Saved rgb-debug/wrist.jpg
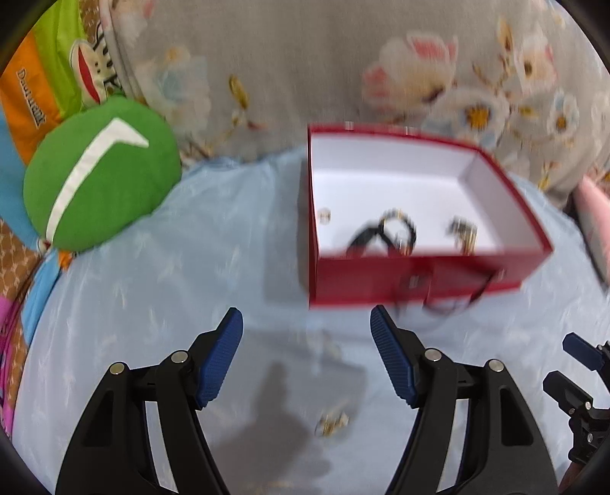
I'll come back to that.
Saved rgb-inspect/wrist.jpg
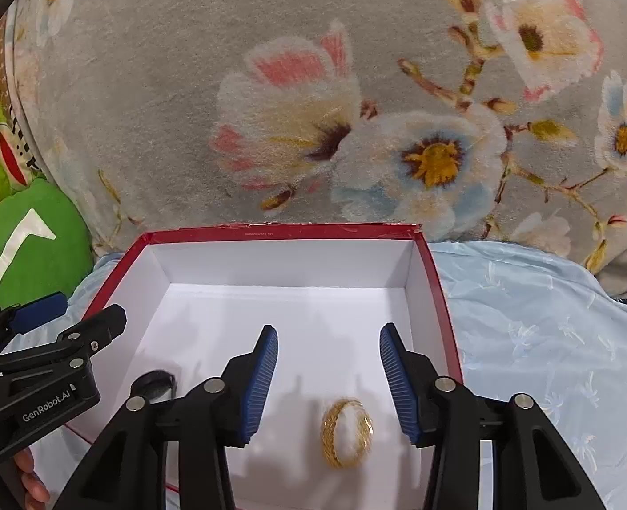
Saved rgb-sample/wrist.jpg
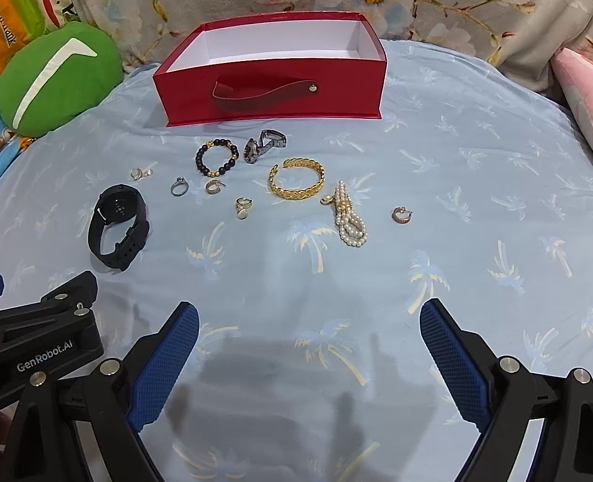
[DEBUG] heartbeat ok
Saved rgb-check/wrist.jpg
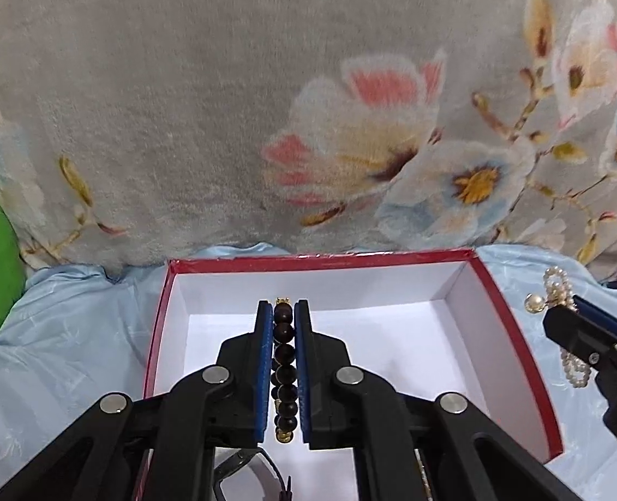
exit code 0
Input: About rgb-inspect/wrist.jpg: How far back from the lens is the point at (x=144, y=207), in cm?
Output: 37.5 cm.
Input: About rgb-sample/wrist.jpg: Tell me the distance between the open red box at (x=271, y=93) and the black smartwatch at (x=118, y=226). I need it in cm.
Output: approx 24.0 cm
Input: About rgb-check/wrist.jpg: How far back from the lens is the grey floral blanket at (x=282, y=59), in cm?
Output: Approximately 24.3 cm.
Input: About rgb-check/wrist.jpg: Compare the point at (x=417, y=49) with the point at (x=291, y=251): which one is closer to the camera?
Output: That would be the point at (x=417, y=49).
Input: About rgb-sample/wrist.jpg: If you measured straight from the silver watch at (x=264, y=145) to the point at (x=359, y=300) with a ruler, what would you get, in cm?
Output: approx 22.9 cm
